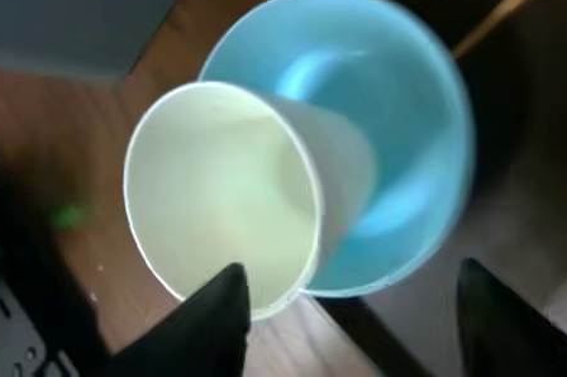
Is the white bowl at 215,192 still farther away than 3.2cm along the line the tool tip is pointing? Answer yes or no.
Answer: yes
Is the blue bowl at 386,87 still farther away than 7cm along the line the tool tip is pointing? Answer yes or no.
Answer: yes
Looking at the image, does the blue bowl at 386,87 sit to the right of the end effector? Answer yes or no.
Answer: yes
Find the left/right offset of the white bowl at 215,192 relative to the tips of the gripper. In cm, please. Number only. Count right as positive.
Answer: -4.9
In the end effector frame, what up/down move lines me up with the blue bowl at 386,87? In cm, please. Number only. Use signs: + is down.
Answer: -1.9
